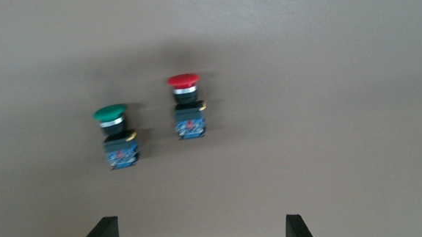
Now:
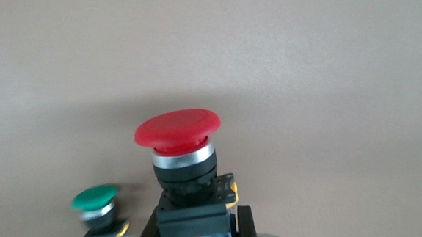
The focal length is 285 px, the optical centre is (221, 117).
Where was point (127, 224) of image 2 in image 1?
[134, 132]
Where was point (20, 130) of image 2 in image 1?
[46, 64]
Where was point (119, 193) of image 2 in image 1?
[126, 110]
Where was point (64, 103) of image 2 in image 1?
[78, 42]
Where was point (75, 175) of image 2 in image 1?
[92, 98]
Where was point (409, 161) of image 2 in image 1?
[345, 81]
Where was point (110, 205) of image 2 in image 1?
[120, 118]
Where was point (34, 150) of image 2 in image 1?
[59, 79]
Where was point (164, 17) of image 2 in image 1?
out of view
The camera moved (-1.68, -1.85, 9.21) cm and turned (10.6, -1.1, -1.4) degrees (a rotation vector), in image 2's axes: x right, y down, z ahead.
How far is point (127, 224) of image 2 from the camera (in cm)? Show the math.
Match in image 1: (134, 132)
Lens distortion: small
Corrected for the turn = (134, 132) rotated by (-10.6, 1.1, 1.4) degrees = (137, 184)
Disparity in y = 184 - 224 = -40 px
Pixels from centre = 184 - 117 = 67 px
Depth = (focal length · move down - pixels from centre · move ahead) / disparity = (285 · (-1.85) - 67 · 9.21) / (-40) = (-527.25 - 617.07) / (-40) = -1144.32 / (-40) = 28.6 cm
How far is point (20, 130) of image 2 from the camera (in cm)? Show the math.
Match in image 1: (46, 64)
Lens distortion: small
Corrected for the turn = (46, 64) rotated by (-10.6, 1.1, 1.4) degrees = (57, 114)
Disparity in x = 57 - 20 = 37 px
Pixels from centre = 57 - 221 = -164 px
Depth = (focal length · move right - pixels from centre · move ahead) / disparity = (285 · (-1.68) - (-164) · 9.21) / 37 = (-478.8 - (-1510.44)) / 37 = 1031.64 / 37 = 27.9 cm
